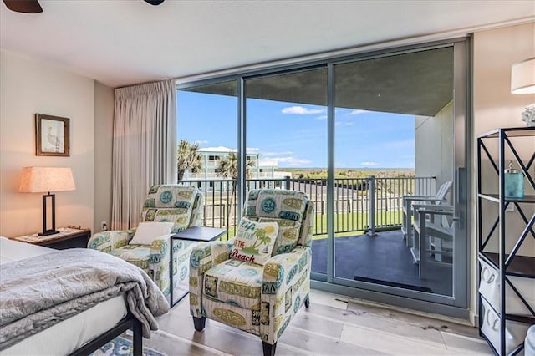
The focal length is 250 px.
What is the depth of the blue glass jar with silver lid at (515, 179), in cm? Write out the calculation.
Edges: (511, 160), (511, 198)
Actual span ≈ 25.6 cm
Span in pixels = 198 − 160 = 38 px
Distance = focal length × actual span / span in pixels = 250 × 25.6 / 38 = 168.4 cm
